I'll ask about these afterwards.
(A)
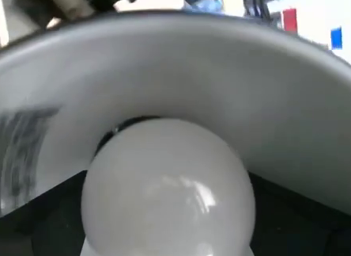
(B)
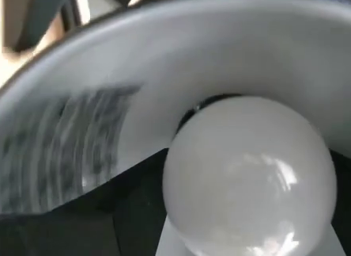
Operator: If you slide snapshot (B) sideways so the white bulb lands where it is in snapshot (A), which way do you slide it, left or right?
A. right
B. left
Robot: B
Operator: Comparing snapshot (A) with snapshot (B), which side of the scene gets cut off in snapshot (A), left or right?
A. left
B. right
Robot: A
